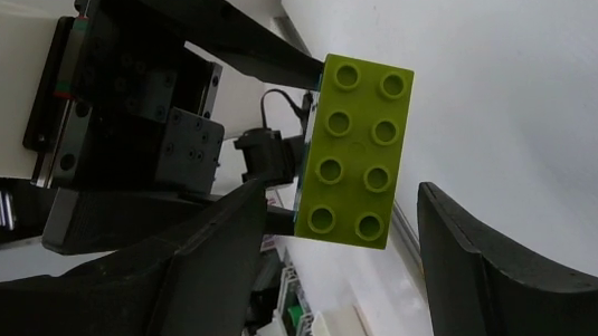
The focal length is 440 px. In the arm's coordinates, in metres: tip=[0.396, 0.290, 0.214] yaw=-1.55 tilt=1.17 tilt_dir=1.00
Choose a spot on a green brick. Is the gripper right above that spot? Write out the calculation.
Green brick: pixel (349, 180)
Spot straight below the gripper: (346, 186)
Error right in the image ≈ 0.003 m
Error up in the image ≈ 0.004 m
Image right, in the arm's axes = (cos(yaw), sin(yaw)) = (cos(-1.55), sin(-1.55)) = (0.021, -1.000)
Image up, in the arm's axes = (-sin(yaw), cos(yaw)) = (1.000, 0.021)
Move = error right × image right + error up × image up = 0.003 × (0.021, -1.000) + 0.004 × (1.000, 0.021) = (0.004, -0.003) m
Goal = tip + move = (0.396, 0.290) + (0.004, -0.003) = (0.400, 0.287) m
Length of the move = √(0.004² + (-0.003)²) = 0.005 m
Lined up (within 0.02 m)? 0.005 < 0.02, so yes
